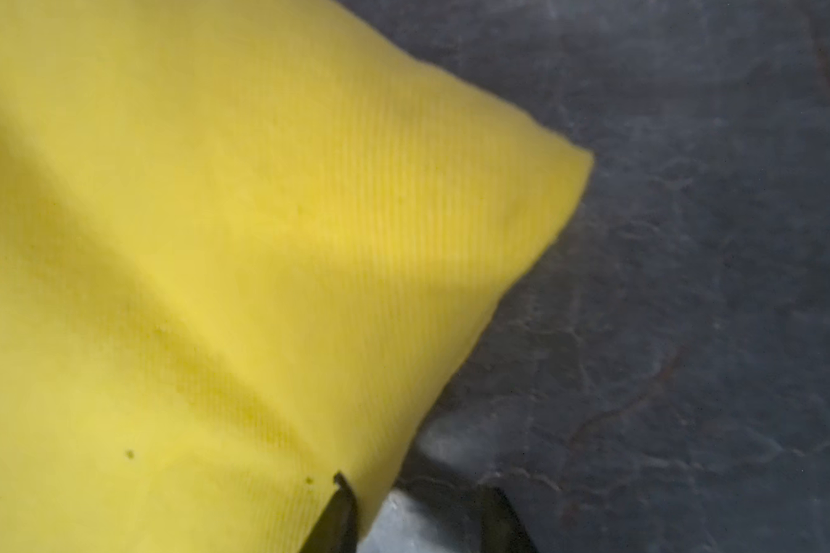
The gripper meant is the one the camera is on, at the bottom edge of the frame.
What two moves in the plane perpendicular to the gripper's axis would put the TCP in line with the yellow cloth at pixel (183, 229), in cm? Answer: 4.7 cm to the left, 5.9 cm up
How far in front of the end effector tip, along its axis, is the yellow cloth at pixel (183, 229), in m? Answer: roughly 0.017 m
